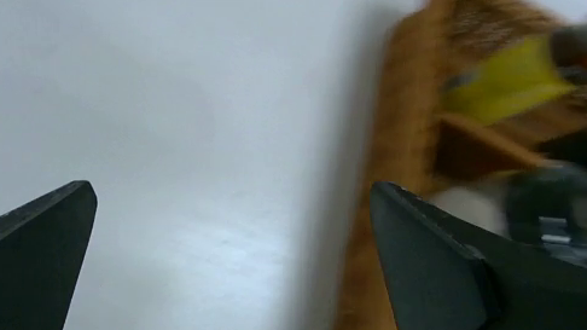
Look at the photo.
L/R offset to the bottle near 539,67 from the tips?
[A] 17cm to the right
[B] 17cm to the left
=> A
